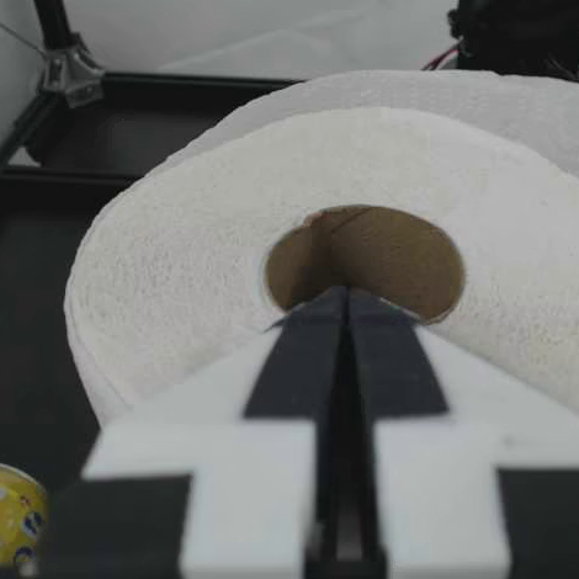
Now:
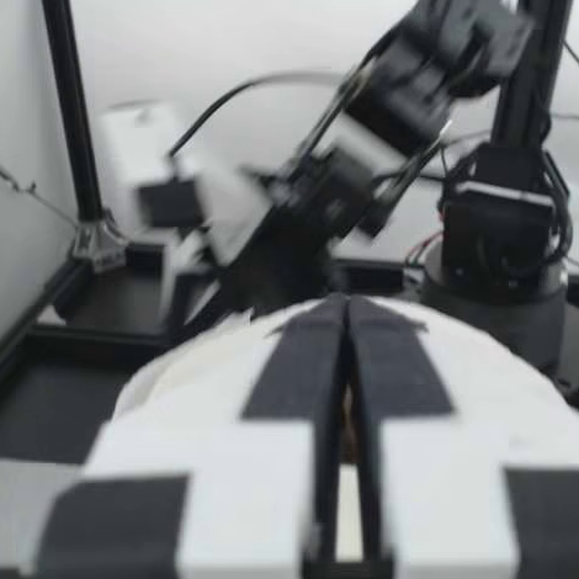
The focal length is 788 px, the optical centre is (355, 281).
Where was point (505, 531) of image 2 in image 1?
on the gripper
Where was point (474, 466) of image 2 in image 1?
on the gripper
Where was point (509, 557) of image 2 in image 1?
on the gripper
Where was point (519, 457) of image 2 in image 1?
on the gripper
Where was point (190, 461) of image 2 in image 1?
on the gripper
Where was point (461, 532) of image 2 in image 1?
on the gripper
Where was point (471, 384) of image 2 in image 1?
on the gripper
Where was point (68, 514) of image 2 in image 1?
on the gripper
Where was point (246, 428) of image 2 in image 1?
on the gripper
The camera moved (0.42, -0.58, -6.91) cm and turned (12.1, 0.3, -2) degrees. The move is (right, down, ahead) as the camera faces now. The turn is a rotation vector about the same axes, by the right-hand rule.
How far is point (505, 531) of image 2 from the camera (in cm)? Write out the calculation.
In image 1: it moves with the camera, so can't triangulate
Depth ~ 5.8 cm
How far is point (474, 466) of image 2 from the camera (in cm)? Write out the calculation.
In image 1: it moves with the camera, so can't triangulate
Depth ~ 6.6 cm
